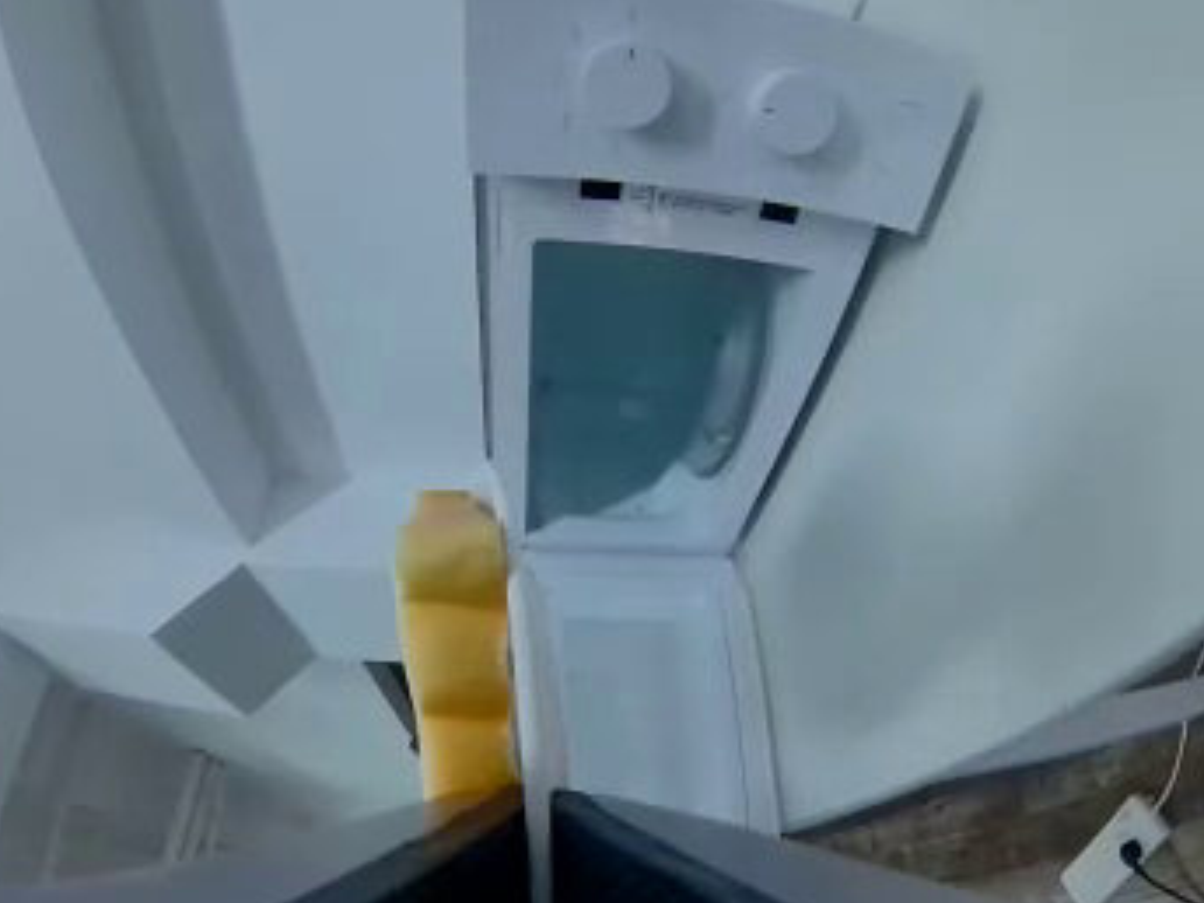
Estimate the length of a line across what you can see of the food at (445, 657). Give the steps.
Real span ≈ 2.2 cm
Edges: (402, 660), (510, 655)
Span in pixels = √((510 - 402)² + (660 - 655)²) = 108 px
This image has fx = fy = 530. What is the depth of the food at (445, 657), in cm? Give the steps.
Distance = focal length · real span / span in pixels = 530 · 2.2 / 108 = 10.8 cm
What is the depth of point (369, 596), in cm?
90.2
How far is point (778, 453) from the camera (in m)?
0.45
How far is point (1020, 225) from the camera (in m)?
0.18
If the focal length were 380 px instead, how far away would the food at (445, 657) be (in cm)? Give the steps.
Distance = focal length · real span / span in pixels = 380 · 2.2 / 108 = 7.7 cm
